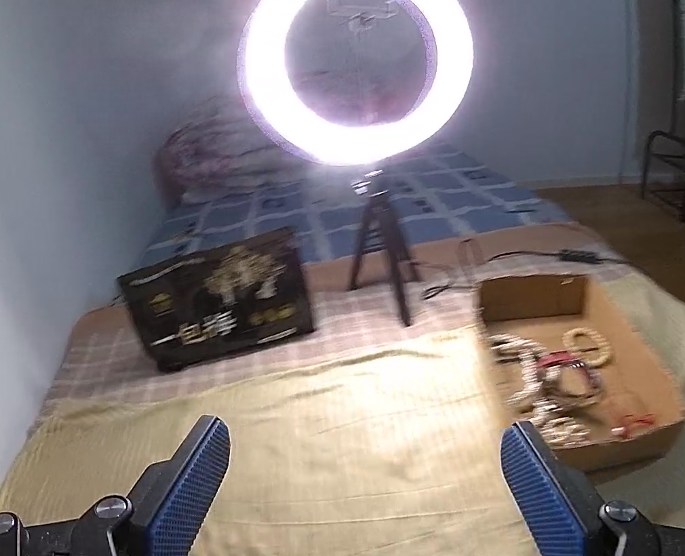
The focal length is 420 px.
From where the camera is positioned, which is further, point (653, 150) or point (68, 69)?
point (653, 150)

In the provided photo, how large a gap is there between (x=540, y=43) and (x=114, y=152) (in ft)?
6.046

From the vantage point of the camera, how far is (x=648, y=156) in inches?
64.03

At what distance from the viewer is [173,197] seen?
124.9 cm

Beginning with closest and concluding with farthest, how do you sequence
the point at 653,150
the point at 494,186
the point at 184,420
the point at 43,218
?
the point at 184,420
the point at 43,218
the point at 494,186
the point at 653,150

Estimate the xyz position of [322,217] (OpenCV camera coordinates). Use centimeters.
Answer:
(-4.8, -14.3, 98.8)

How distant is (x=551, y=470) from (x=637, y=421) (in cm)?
36.6

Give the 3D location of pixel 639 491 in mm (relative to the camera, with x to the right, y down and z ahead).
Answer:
(271, 190, 272)

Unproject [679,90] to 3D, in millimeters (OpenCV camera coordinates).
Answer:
(1548, -930, 1332)

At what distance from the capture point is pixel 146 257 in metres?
0.969

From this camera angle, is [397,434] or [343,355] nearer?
[397,434]

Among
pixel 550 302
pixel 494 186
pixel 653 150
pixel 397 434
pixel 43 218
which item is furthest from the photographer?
pixel 653 150

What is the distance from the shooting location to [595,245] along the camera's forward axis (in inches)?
26.63

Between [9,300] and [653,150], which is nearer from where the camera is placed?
[9,300]

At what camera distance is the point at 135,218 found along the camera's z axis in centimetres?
99.9

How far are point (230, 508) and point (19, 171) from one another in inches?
23.63

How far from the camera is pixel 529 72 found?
1681 mm

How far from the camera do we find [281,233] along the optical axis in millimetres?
509

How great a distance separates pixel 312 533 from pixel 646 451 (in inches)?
12.18

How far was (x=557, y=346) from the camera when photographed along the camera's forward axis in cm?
45.8

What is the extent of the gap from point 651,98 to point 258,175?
2164 mm

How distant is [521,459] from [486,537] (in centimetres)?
25.5

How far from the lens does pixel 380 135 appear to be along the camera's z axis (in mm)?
491
